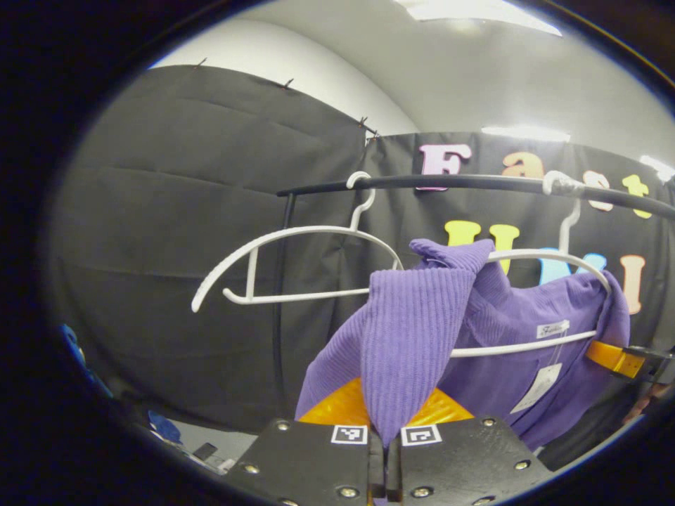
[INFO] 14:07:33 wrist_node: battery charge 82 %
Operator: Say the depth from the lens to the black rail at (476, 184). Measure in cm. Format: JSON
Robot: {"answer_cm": 20.2}
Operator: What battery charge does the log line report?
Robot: 82 %
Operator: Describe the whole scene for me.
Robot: A gripper with orange fingertips is holding part of a purple ribbed garment, which is partly on a white hanger. Another white hanger hangs from the same black rail, and dark cloth with colourful cut-out letters covers the background. Lights shine from the pale ceiling above.
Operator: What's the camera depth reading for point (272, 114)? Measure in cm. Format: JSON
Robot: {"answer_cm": 91.0}
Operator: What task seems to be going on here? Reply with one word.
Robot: Hanging
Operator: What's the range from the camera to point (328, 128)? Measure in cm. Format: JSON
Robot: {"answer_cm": 115.3}
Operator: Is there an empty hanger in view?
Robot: Yes, the hanger on the left has nothing on it.
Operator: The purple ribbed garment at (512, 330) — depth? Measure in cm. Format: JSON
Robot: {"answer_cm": 14.7}
